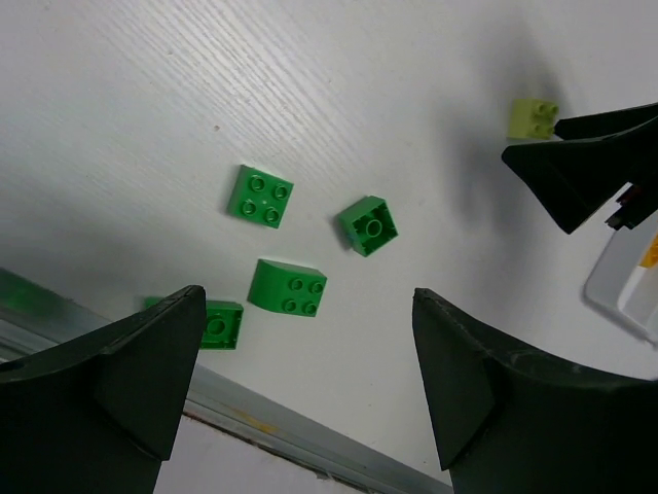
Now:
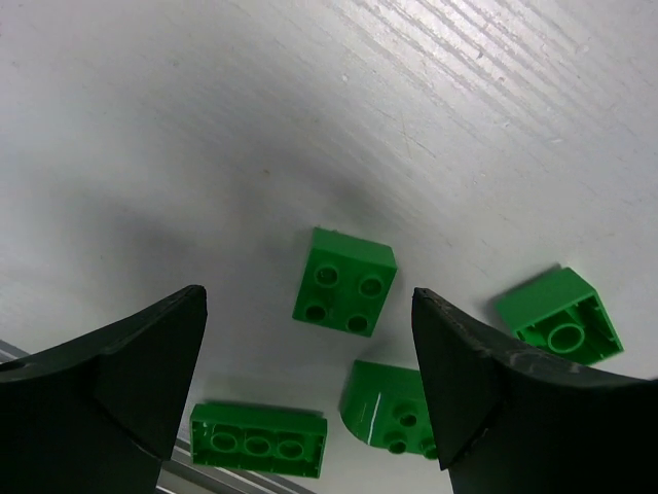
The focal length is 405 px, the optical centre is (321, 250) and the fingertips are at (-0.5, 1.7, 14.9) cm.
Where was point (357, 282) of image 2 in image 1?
[274, 188]
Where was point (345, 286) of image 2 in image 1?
[267, 191]
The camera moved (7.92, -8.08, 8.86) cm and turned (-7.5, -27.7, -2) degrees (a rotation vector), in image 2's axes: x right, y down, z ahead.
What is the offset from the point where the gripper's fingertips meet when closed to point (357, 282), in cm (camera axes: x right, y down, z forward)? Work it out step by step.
Match in image 1: (274, 188)
Lens distortion: small
Without the rotation = (274, 188) rotated by (7.5, 27.7, 2) degrees = (483, 127)
Disparity in y = 127 − 282 = -155 px
Pixels from centre = 127 − 250 = -123 px
Depth = (focal length × move down − pixels from centre × move ahead) / disparity = (405 × (-8.08) − (-123) × 8.86) / (-155) = (-3272.4 − (-1089.78)) / (-155) = -2182.62 / (-155) = 14.1 cm
Right of the camera = (x − centre x) × depth / focal length = (357 − 321) × 14.1 / 405 = 1.3 cm
Down from the camera = (y − centre y) × depth / focal length = (282 − 250) × 14.1 / 405 = 1.1 cm
Offset = (right, down, depth) − fingertips = (1.3, 1.1, 14.1) − (-0.5, 1.7, 14.9) = (1.8, -0.6, -0.8) cm
Between the fingers? maybe
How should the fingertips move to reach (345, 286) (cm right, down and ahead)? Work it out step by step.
Match in image 1: (267, 191)
Lens distortion: small
Without the rotation = (267, 191) rotated by (7.5, 27.7, 2) degrees = (474, 131)
Disparity in y = 131 − 286 = -155 px
Pixels from centre = 131 − 250 = -119 px
Depth = (focal length × move down − pixels from centre × move ahead) / disparity = (405 × (-8.08) − (-119) × 8.86) / (-155) = (-3272.4 − (-1054.34)) / (-155) = -2218.06 / (-155) = 14.3 cm
Right of the camera = (x − centre x) × depth / focal length = (345 − 321) × 14.3 / 405 = 0.8 cm
Down from the camera = (y − centre y) × depth / focal length = (286 − 250) × 14.3 / 405 = 1.3 cm
Offset = (right, down, depth) − fingertips = (0.8, 1.3, 14.3) − (-0.5, 1.7, 14.9) = (1.3, -0.4, -0.6) cm
Between the fingers? yes
